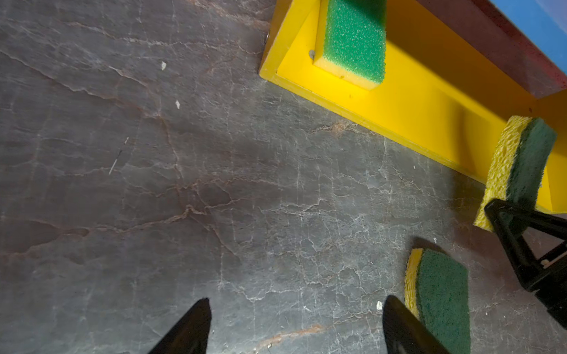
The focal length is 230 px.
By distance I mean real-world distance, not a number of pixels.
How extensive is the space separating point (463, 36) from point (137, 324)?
1.739ft

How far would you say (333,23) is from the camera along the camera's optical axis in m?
0.208

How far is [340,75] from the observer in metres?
0.220

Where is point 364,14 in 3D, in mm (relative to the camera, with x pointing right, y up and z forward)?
(80, 150, 225)

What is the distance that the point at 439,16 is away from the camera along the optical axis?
344mm

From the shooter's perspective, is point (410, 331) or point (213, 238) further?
point (213, 238)

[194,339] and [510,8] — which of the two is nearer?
[194,339]

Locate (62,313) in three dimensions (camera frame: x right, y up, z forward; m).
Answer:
(-0.119, -0.070, 0.133)

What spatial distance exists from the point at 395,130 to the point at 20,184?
0.955ft

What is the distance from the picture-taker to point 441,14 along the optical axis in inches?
13.69

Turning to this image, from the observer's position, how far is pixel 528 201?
8.79 inches

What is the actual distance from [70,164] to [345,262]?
0.681 ft

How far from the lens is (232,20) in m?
0.207

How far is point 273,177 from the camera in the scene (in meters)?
0.194

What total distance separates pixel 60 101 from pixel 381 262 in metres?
0.269

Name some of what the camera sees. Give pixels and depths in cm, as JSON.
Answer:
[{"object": "sponge", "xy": [531, 158], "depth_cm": 21.4}, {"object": "veined grey bench", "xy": [147, 187], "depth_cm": 16.0}]

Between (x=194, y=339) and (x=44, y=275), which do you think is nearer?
(x=194, y=339)

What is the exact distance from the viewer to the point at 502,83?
13.95 inches
